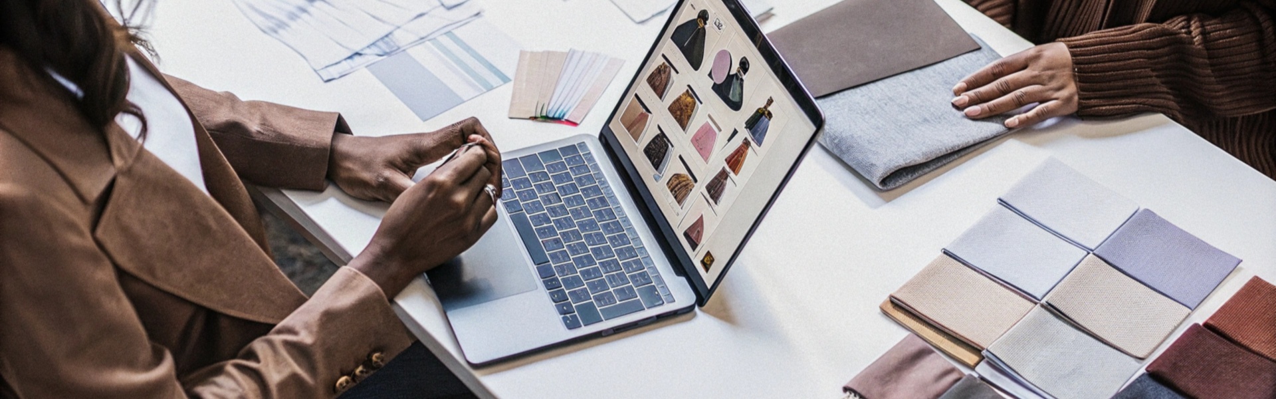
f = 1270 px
Input: How far away from the viewer does the beige fabric swatch near column 962, row 300 sit? Round it.
Output: roughly 1.5 meters
Input: Is the laptop keyboard further back in the scene than the striped paper sample near column 449, row 68? Return a boolean.
Output: false
Input: Less than 0.7 meters from the camera: is that where the white fabric swatch near column 1069, row 203 is? Return a boolean.
Output: false
